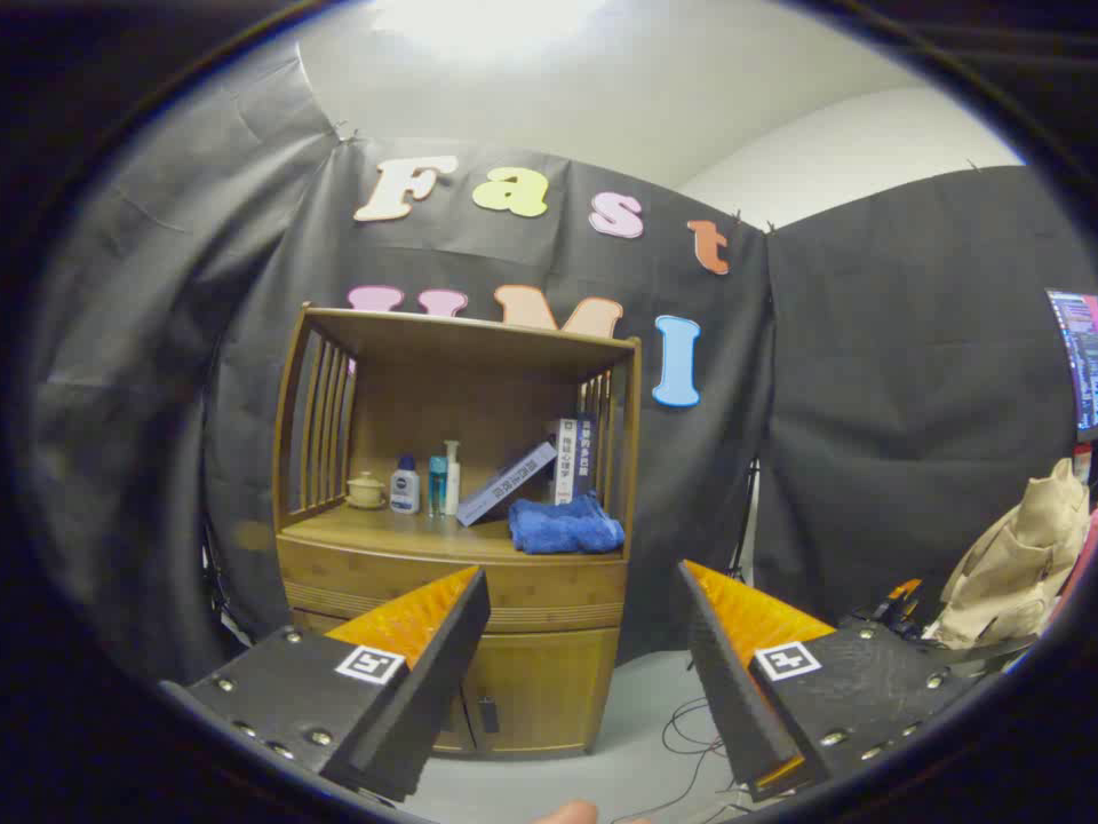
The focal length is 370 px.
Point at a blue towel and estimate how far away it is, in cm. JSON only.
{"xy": [570, 528], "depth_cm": 53.2}
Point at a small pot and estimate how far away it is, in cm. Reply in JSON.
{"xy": [366, 490], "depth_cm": 65.2}
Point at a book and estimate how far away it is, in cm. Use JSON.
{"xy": [514, 476], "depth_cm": 68.8}
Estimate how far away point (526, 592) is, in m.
0.492
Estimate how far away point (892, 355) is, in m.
0.767
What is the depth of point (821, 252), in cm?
97.7
